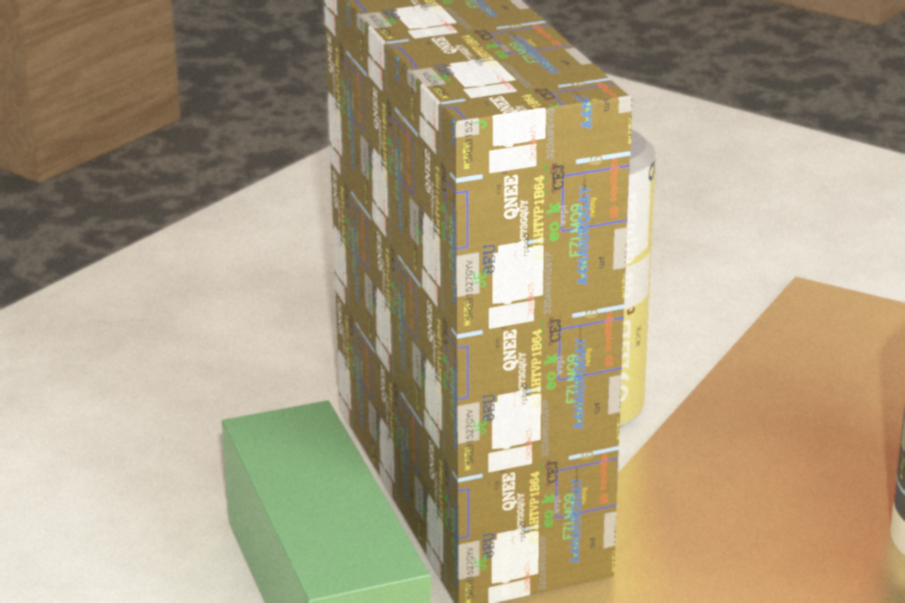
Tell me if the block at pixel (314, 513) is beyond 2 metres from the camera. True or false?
False.
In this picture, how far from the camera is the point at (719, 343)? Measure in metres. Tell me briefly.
It's 0.988 metres away.
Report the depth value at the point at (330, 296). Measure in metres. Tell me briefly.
The depth is 1.034 metres.
